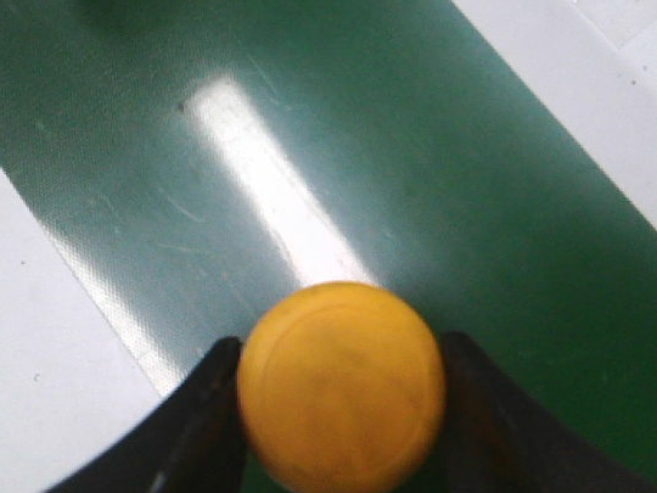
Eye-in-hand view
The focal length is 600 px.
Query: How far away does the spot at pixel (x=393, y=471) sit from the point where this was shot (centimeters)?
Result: Roughly 9.8 centimeters.
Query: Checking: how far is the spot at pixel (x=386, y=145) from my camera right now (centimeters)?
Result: About 19.2 centimeters.
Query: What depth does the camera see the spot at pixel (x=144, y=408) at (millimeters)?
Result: Looks like 256 millimeters.
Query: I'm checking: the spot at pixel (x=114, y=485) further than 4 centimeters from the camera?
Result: Yes
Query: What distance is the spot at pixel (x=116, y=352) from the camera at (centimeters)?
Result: That's 25.9 centimeters.
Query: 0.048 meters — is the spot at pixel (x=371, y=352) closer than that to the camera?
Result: No
